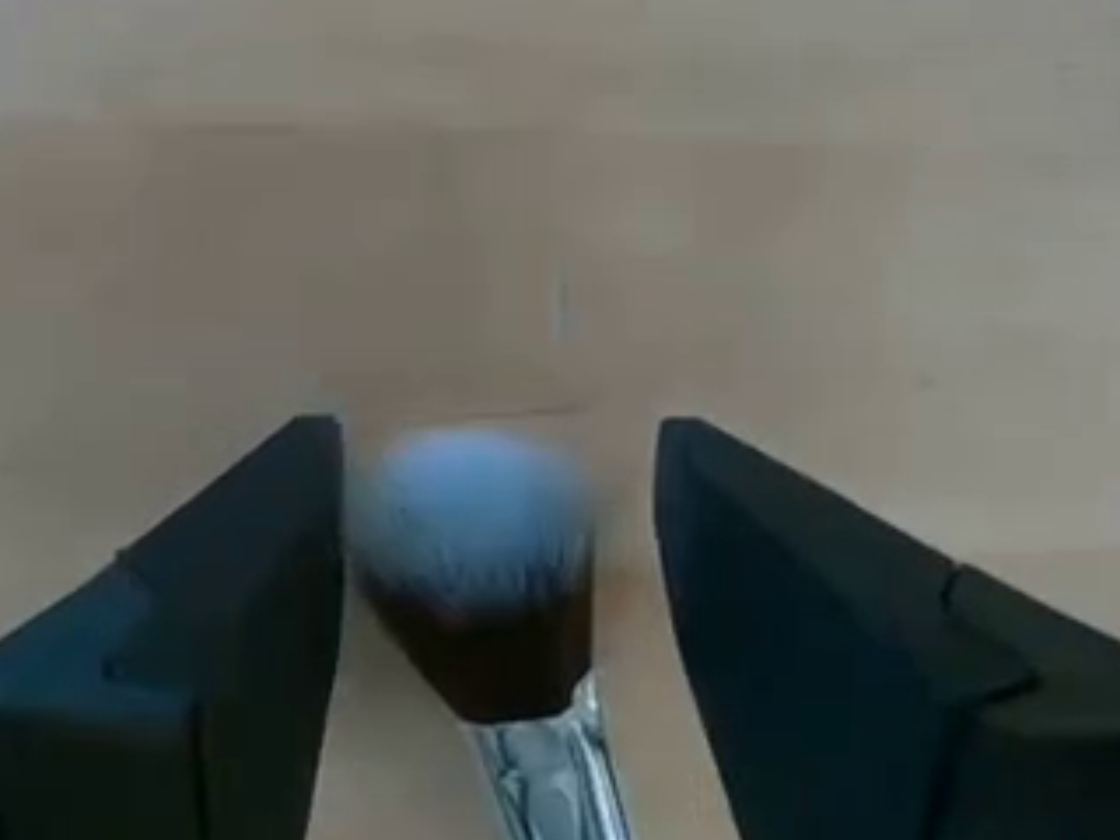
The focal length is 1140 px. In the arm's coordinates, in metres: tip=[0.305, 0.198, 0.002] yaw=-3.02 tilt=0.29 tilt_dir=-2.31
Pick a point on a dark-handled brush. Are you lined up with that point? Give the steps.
Dark-handled brush: pixel (481, 565)
Spot straight below the gripper: (523, 475)
Gap right in the picture ≈ -0.006 m
Gap up in the picture ≈ -0.006 m
Picture right, in the arm's axes = (cos(yaw), sin(yaw)) = (cos(-3.02), sin(-3.02)) = (-0.993, -0.121)
Picture up, in the arm's axes = (-sin(yaw), cos(yaw)) = (0.121, -0.993)
Move = gap right × picture right + gap up × picture up = -0.006 × (-0.993, -0.121) + (-0.006) × (0.121, -0.993) = (0.005, 0.007) m
Goal = tip + move = (0.305, 0.198) + (0.005, 0.007) = (0.310, 0.205) m
Length of the move = √(0.005² + 0.007²) = 0.009 m
Lined up (within 0.02 m)? 0.009 < 0.02, so yes
